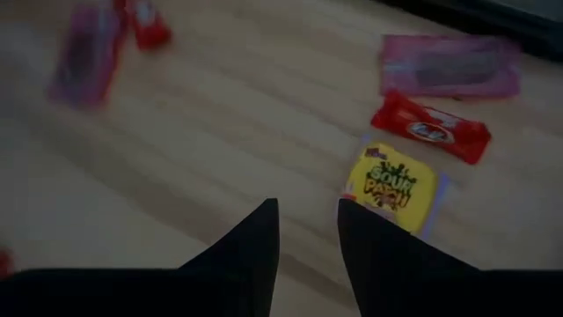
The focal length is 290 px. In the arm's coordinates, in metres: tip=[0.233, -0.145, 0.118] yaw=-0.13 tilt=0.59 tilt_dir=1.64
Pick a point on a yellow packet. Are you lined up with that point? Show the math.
Yellow packet: pixel (393, 187)
Where the gripper would land: (317, 216)
Offset right in the image ~ 0.062 m
Offset up in the image ~ 0.023 m
Image right, in the arm's axes = (cos(yaw), sin(yaw)) = (cos(-0.13), sin(-0.13)) = (0.992, -0.130)
Image up, in the arm's axes = (-sin(yaw), cos(yaw)) = (0.130, 0.992)
Move = offset right * image right + offset up * image up = 0.062 * (0.992, -0.130) + 0.023 * (0.130, 0.992) = (0.064, 0.015) m
Target = tip + move = (0.233, -0.145) + (0.064, 0.015) = (0.297, -0.130) m
Length of the move = sqrt(0.064**2 + 0.015**2) = 0.066 m
Lined up (within 0.02 m)? 0.066 >= 0.02, so no
